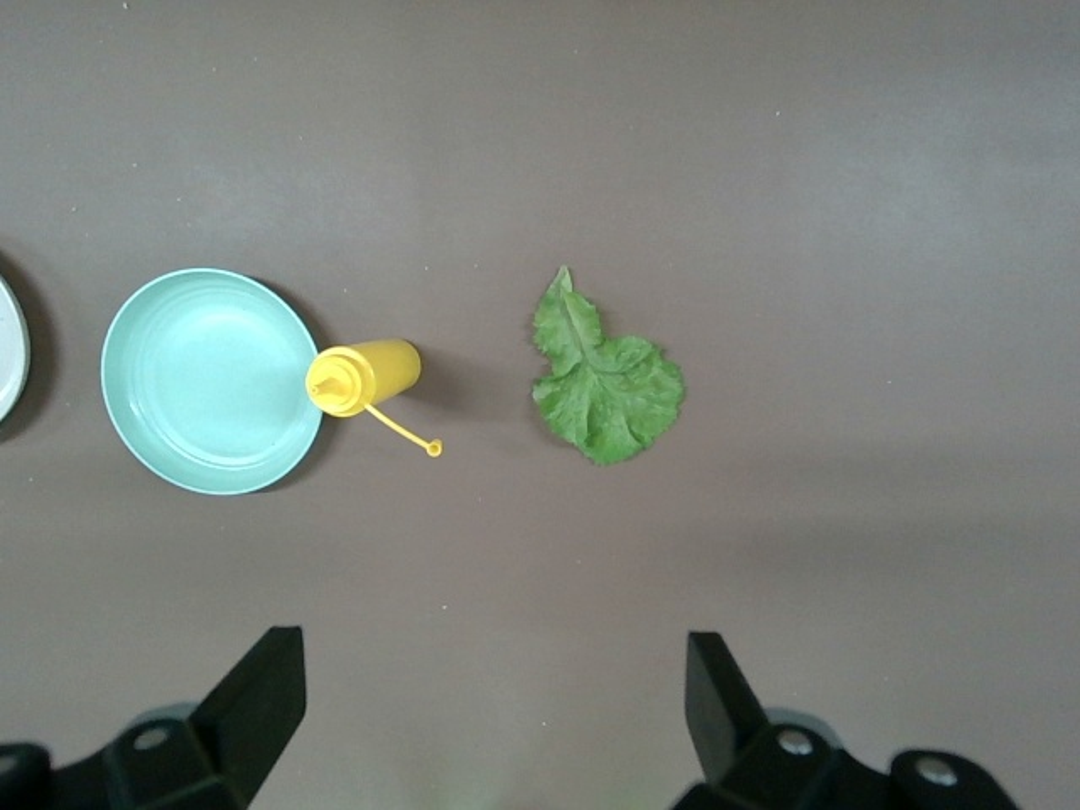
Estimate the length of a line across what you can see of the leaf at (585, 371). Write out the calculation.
Real span ≈ 14.4 cm
Edge pixels: (533, 325), (657, 435)
Span in pixels = √((657 − 533)² + (435 − 325)²) = 166 px
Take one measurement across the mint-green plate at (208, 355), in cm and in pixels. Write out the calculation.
Real span ≈ 19.7 cm
Edge pixels: (210, 269), (210, 493)
Span in pixels = 493 − 269 = 224 px
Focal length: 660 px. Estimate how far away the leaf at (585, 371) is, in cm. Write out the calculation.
Depth = focal length × real span / span in pixels = 660 × 14.4 / 166 = 57.3 cm
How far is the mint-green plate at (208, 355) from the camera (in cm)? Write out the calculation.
Depth = focal length × real span / span in pixels = 660 × 19.7 / 224 = 58.0 cm
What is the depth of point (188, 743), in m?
0.107
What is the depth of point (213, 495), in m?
0.606
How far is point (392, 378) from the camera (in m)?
0.484
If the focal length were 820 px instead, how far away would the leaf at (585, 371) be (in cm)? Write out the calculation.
Depth = focal length × real span / span in pixels = 820 × 14.4 / 166 = 71.1 cm
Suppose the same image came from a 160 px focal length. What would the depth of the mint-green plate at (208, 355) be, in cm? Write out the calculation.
Depth = focal length × real span / span in pixels = 160 × 19.7 / 224 = 14.1 cm
